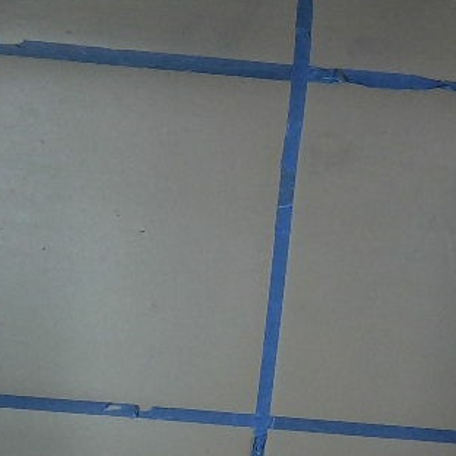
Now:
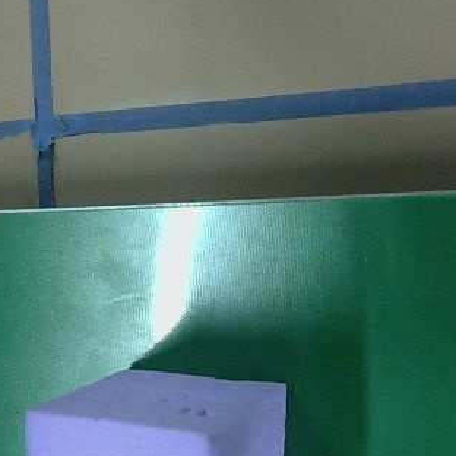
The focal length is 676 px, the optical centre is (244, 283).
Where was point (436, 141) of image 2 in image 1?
out of view
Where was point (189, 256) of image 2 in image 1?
out of view
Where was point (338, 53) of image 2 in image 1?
out of view
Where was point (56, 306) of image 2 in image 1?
out of view
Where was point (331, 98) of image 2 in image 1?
out of view
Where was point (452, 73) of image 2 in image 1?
out of view
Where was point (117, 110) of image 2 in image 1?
out of view
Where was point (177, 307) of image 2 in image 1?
out of view
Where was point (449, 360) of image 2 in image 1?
out of view
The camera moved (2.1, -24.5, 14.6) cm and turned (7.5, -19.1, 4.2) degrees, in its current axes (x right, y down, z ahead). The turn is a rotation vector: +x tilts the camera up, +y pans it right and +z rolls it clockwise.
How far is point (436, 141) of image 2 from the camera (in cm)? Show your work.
Same point in image 1: out of view, so can't triangulate
Depth by eye ≈ 26.0 cm
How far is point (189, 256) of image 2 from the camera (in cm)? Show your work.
Same point in image 1: out of view, so can't triangulate
Depth by eye ≈ 22.5 cm
